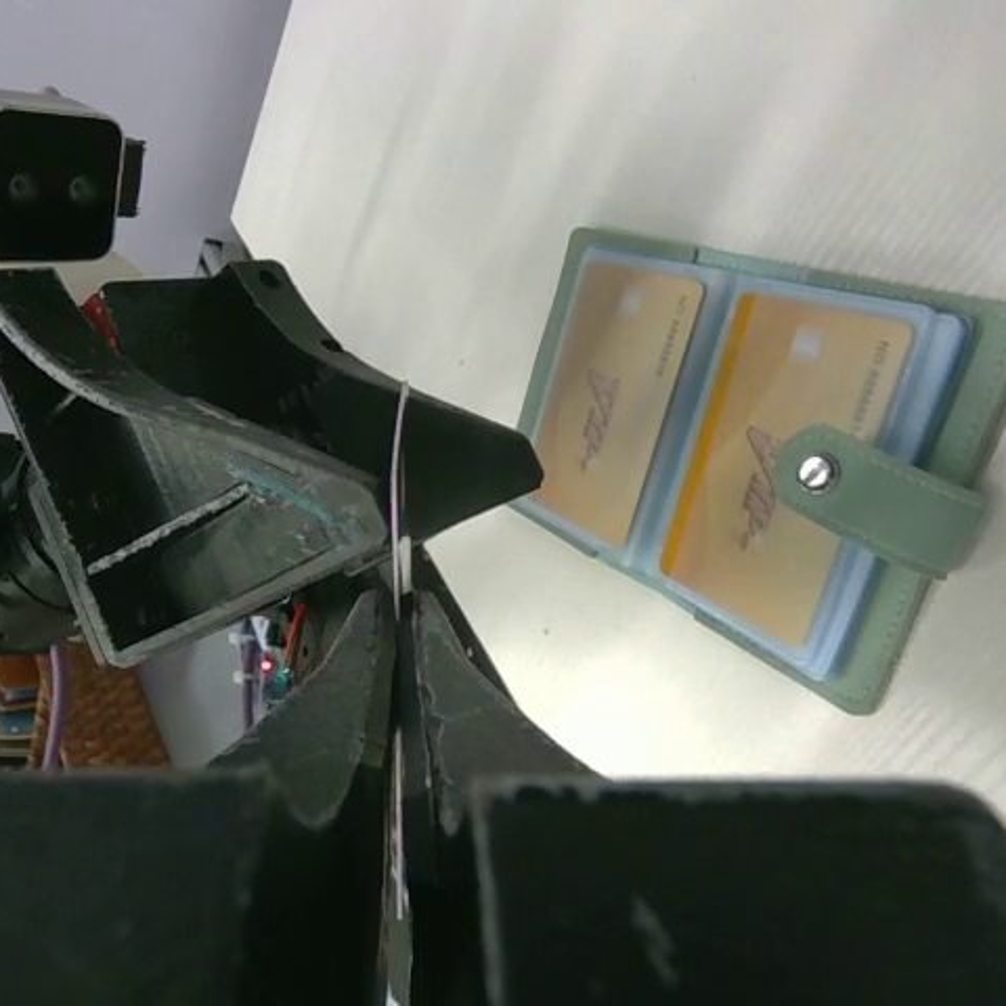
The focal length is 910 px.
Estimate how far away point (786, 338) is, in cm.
24.2
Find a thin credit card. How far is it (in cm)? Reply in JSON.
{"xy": [814, 355], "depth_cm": 23.4}
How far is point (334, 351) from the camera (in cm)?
26.7
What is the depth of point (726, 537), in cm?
25.6
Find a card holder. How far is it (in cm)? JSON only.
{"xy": [740, 346], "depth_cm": 25.4}
